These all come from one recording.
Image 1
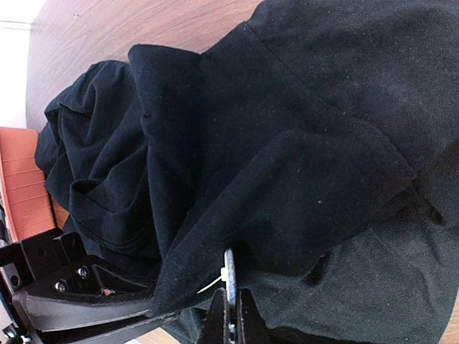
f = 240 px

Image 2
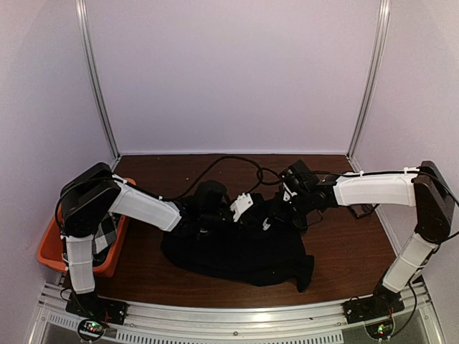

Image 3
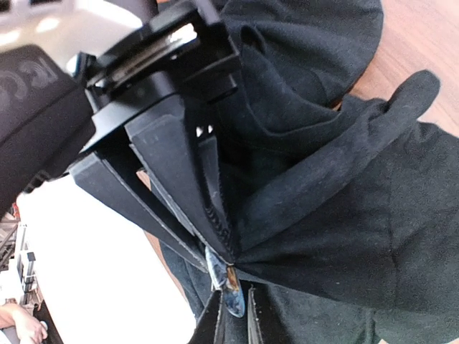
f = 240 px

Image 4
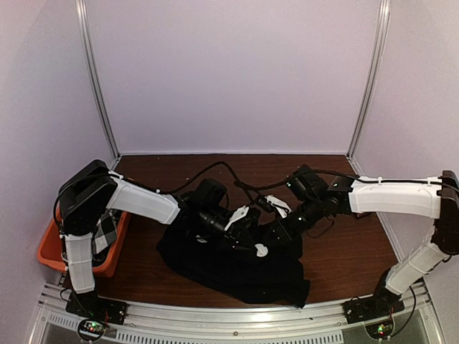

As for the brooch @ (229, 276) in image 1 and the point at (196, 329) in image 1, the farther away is the point at (196, 329) in image 1.
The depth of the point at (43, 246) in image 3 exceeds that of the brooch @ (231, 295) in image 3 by 0.364m.
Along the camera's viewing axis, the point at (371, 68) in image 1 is 0.106m out.
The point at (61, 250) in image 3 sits 0.395m from the camera.
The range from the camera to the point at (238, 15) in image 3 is 0.195m.
